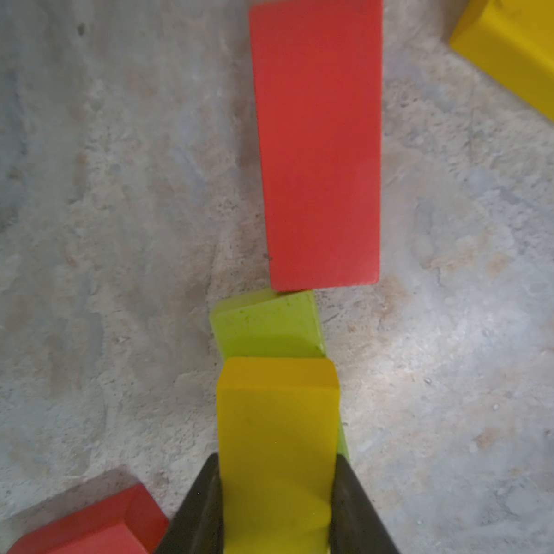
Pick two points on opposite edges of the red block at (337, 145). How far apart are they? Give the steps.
Physical size: about 2.9 cm
Edges: (259, 145), (380, 145)
Size in the image = 380 - 259 = 121 px
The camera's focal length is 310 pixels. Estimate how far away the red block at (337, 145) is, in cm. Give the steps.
Distance from the camera = focal length * physical size / size in the image = 310 * 2.9 / 121 = 7.4 cm
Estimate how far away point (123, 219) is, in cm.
8.8
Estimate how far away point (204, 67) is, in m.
0.077
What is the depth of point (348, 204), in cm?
7.8
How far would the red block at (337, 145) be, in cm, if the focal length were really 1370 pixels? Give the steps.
Distance from the camera = focal length * physical size / size in the image = 1370 * 2.9 / 121 = 32.8 cm
